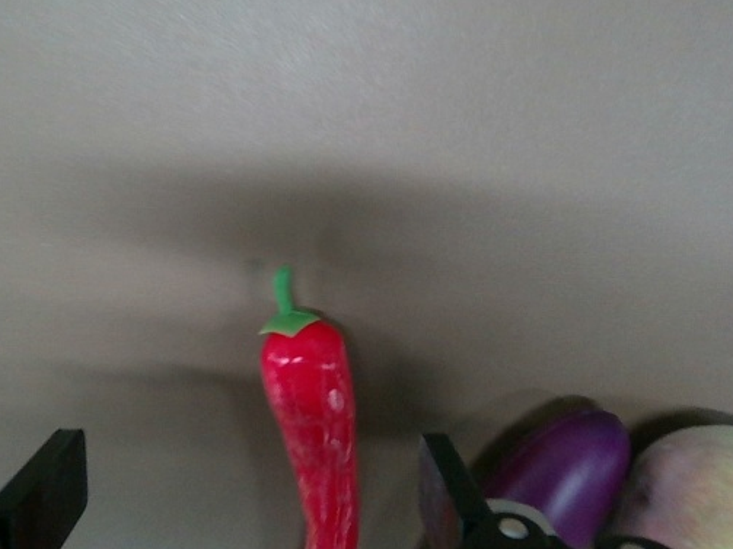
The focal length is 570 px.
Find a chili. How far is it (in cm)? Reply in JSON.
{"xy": [312, 436], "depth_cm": 20.7}
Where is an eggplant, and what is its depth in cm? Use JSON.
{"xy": [564, 466], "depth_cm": 20.1}
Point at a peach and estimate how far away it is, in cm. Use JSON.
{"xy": [694, 492], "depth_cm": 18.4}
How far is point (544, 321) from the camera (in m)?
0.222
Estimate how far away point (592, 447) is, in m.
0.203
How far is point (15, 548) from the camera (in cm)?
11.2
